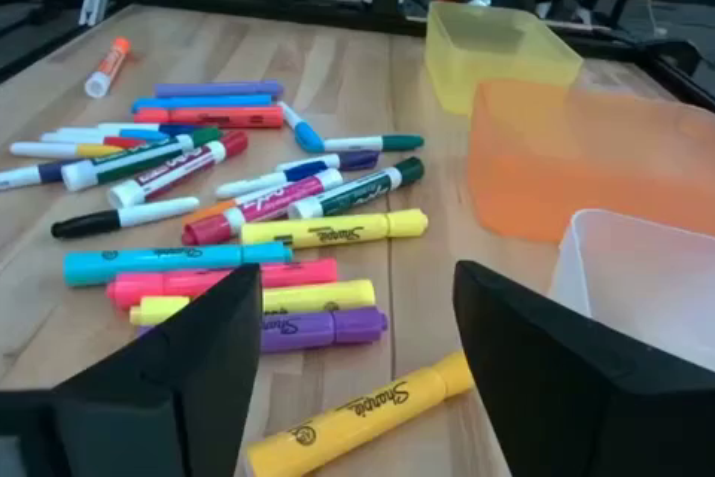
Operator: To centre the orange bin seen at <647, 179>, which direction would be productive to pan, right or left?
Robot: right
Operator: Is the part of the orange bin seen at <647, 179> lost if only the right half of the frame is kept?
Robot: no
